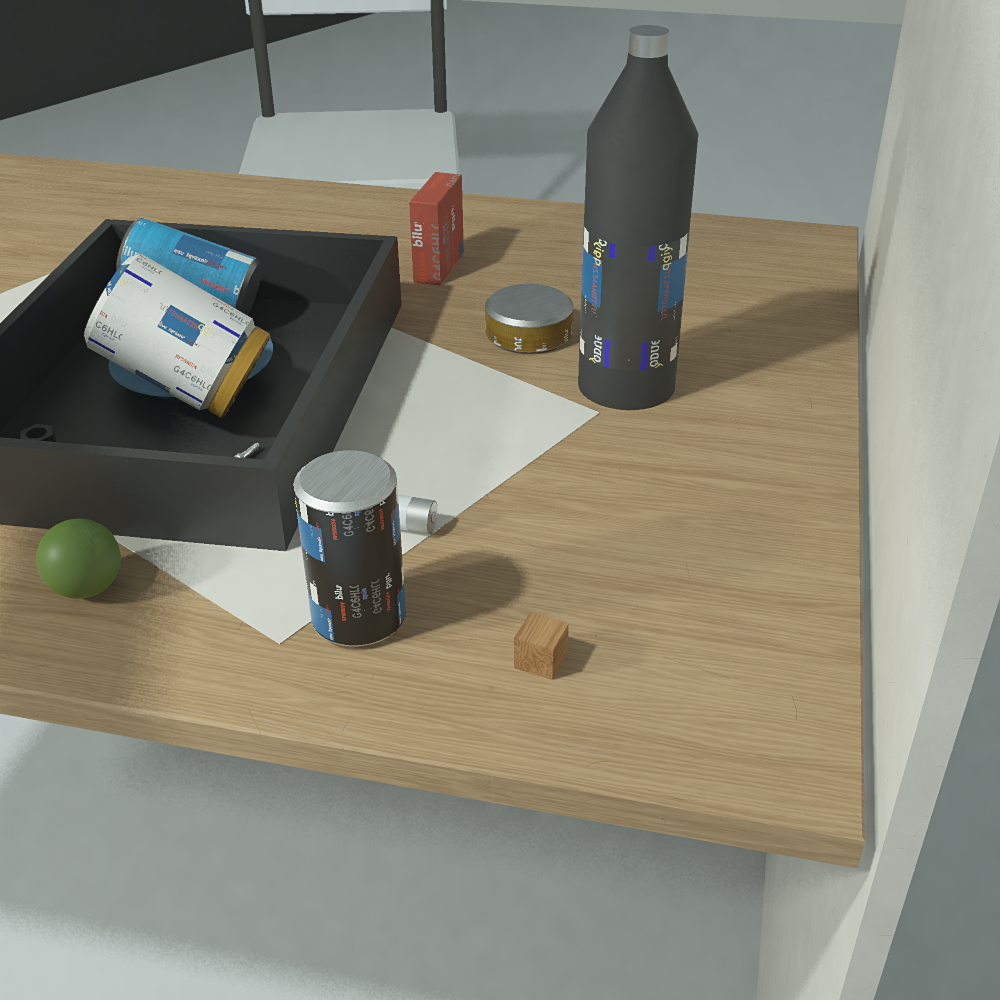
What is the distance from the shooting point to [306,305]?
4.020ft

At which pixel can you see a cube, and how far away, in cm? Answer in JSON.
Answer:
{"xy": [541, 645], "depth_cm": 79.0}

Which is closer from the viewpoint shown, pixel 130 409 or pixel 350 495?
pixel 350 495

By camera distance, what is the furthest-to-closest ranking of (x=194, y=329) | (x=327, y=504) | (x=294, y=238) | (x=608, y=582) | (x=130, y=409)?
1. (x=294, y=238)
2. (x=130, y=409)
3. (x=194, y=329)
4. (x=608, y=582)
5. (x=327, y=504)

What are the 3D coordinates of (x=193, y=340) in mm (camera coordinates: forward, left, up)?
(965, 243, 126)

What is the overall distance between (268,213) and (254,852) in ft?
2.79

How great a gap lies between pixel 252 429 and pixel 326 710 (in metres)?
0.34

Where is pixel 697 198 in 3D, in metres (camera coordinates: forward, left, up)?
(3.462, -0.562, 0.858)

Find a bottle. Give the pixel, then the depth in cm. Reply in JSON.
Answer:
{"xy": [636, 231], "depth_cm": 97.1}

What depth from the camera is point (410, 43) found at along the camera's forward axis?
4.70m

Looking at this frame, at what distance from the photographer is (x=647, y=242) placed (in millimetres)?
976

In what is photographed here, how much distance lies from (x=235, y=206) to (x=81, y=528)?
27.39 inches

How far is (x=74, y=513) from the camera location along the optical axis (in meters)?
0.92

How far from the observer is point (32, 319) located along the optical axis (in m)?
1.08

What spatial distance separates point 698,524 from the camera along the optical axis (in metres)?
0.94

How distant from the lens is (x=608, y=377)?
1.06m

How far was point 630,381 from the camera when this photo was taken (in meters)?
1.05

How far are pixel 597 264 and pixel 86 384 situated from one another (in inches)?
18.69

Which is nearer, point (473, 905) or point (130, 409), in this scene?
point (130, 409)
